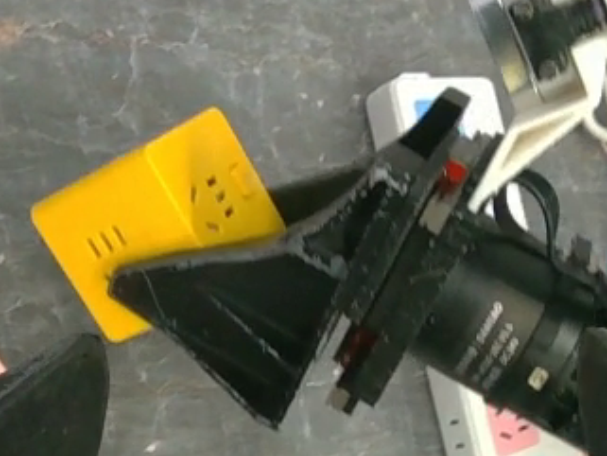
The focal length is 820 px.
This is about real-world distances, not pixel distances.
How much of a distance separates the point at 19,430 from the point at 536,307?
17.8cm

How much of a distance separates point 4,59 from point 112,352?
142mm

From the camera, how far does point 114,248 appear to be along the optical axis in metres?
0.289

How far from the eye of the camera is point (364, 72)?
1.578 feet

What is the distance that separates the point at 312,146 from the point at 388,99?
50 millimetres

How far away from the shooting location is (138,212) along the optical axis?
0.924 feet

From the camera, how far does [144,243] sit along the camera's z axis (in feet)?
0.936

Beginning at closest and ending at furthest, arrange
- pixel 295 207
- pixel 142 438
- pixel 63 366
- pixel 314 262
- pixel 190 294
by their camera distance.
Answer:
pixel 63 366
pixel 314 262
pixel 190 294
pixel 295 207
pixel 142 438

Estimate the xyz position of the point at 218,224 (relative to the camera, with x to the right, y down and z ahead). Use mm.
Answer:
(-30, -1, 295)

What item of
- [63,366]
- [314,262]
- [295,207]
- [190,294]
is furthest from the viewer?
[295,207]

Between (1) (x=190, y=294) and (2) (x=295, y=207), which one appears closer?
(1) (x=190, y=294)

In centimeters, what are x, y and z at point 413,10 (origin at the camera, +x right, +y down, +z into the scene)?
(6.9, -13.6, 51.2)

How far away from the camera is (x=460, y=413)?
0.432 m

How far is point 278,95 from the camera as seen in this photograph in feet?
1.470

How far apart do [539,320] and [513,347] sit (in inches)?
0.46

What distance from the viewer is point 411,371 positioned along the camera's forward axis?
1.475ft

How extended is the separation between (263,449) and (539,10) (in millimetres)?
257

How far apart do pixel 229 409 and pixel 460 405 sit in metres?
0.125

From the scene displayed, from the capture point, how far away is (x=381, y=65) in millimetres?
489

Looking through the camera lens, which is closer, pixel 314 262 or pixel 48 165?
pixel 314 262

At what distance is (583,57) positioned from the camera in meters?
0.223

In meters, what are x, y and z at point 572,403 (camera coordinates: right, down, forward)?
(0.085, 0.055, 0.251)

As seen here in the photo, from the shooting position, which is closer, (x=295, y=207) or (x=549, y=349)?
(x=549, y=349)
